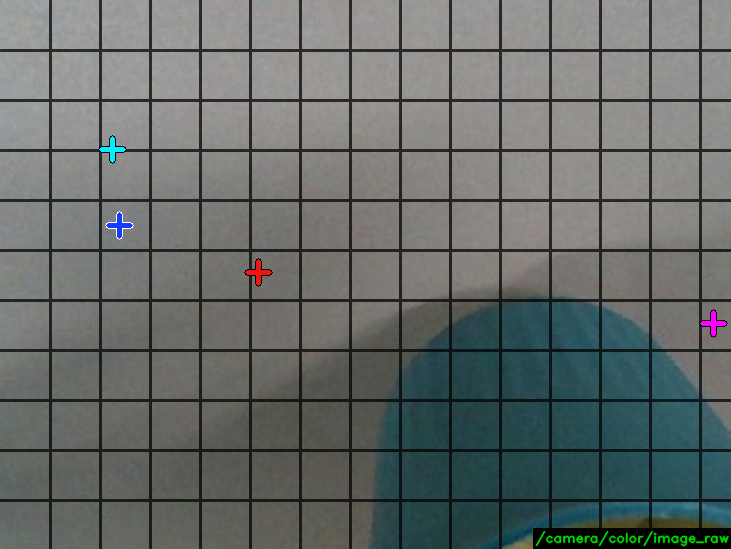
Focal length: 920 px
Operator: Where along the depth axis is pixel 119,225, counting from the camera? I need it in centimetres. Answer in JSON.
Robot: {"answer_cm": 24.3}
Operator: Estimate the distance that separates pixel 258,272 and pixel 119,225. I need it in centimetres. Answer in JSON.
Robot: {"answer_cm": 3.8}
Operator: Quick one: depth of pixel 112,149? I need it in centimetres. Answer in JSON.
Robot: {"answer_cm": 23.6}
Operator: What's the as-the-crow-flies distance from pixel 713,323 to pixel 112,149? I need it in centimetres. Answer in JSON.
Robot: {"answer_cm": 16.3}
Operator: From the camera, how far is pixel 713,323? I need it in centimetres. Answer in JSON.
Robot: {"answer_cm": 23.8}
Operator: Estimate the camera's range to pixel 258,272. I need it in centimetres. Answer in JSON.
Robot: {"answer_cm": 24.3}
